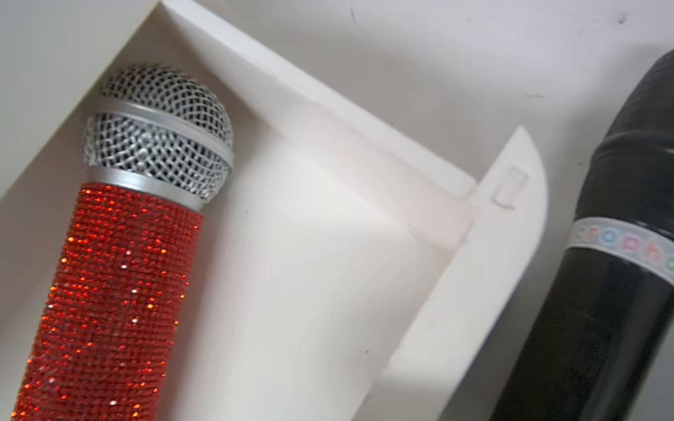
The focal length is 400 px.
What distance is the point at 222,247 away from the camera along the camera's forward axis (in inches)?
7.16

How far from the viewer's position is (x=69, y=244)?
14.4cm

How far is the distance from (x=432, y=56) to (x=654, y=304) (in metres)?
0.13

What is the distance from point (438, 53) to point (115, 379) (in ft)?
0.56

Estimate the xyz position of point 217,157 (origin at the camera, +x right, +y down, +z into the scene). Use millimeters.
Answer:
(-41, -17, 154)

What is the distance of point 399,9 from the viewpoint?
7.72 inches

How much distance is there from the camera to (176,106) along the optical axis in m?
0.15

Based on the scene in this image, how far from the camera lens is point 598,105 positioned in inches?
6.00

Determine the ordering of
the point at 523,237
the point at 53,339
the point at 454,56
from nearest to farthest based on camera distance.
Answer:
the point at 523,237 → the point at 53,339 → the point at 454,56

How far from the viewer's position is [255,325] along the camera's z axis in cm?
16.7

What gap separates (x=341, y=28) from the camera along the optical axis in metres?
0.20

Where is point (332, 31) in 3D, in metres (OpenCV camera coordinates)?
(0.000, -0.079, 0.204)

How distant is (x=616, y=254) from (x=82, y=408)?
6.31 inches

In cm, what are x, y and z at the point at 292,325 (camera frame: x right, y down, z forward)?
(-1.7, 4.3, 16.2)

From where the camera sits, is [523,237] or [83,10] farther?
[83,10]

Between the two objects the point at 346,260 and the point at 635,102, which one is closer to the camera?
the point at 635,102

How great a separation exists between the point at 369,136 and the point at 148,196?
0.08 m

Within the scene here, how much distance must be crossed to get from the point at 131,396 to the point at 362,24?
0.17 meters

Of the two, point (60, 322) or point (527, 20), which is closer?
point (60, 322)

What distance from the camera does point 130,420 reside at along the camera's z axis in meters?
0.14

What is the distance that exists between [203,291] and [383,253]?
7.9 centimetres

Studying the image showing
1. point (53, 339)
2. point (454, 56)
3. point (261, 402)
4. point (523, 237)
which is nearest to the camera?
point (523, 237)

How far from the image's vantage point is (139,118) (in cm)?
14.3
